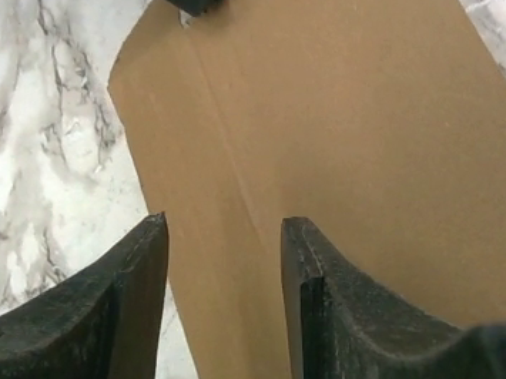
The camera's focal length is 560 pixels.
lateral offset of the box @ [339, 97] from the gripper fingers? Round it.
Right 0.04 m
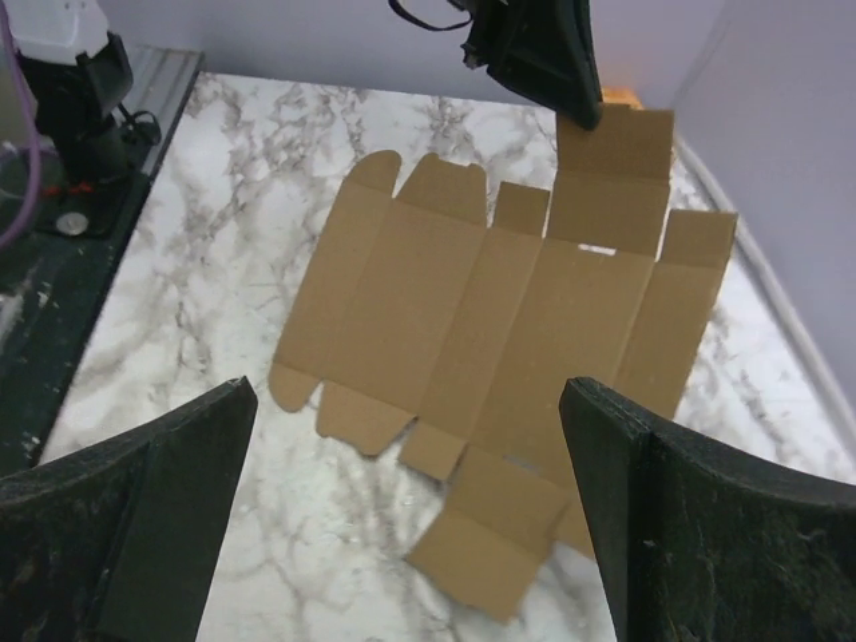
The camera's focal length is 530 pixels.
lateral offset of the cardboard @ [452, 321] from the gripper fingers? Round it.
Right 0.03 m
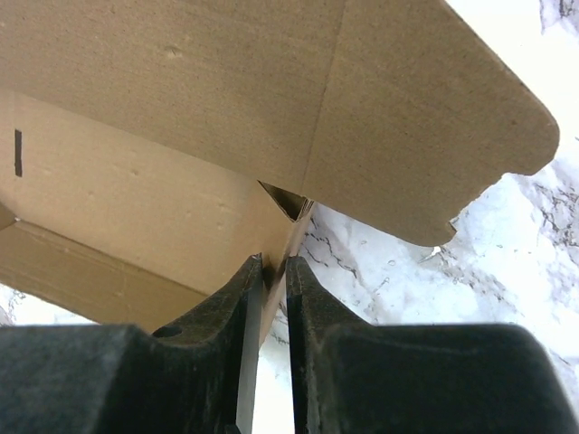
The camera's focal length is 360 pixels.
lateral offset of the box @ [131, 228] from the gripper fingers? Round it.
Left 0.09 m
